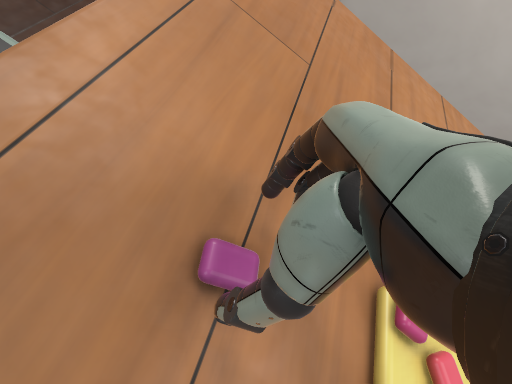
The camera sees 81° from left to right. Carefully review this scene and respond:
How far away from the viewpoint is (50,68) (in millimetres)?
198

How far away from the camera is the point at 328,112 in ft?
0.427

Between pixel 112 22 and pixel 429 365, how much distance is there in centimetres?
37.2

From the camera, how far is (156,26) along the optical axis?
269 millimetres

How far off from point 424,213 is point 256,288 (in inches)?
3.02

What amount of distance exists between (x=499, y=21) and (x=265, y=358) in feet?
4.712

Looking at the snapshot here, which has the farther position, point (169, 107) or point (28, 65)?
point (169, 107)

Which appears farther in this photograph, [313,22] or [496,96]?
[496,96]

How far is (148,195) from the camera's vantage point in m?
0.195

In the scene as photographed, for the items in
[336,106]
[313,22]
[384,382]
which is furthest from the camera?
[313,22]

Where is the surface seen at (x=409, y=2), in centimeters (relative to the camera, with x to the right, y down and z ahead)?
(57.2, -70.6, 110.8)

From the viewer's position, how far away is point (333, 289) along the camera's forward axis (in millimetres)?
100

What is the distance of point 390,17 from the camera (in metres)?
1.160

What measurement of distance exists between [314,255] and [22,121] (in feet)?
0.612

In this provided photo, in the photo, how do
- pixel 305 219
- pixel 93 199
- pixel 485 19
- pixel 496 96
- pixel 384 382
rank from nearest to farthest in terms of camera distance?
pixel 305 219, pixel 93 199, pixel 384 382, pixel 485 19, pixel 496 96

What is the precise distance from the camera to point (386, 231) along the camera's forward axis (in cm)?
6.8

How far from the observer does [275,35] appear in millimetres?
373

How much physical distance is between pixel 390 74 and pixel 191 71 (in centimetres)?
40.3

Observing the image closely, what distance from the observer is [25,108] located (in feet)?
0.587

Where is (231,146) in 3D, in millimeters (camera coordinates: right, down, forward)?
(-21, -39, 252)

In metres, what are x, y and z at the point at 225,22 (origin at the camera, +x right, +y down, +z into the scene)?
(-0.034, -0.187, 0.329)

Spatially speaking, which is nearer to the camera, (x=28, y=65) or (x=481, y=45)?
(x=28, y=65)

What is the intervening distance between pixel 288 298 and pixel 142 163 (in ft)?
0.473
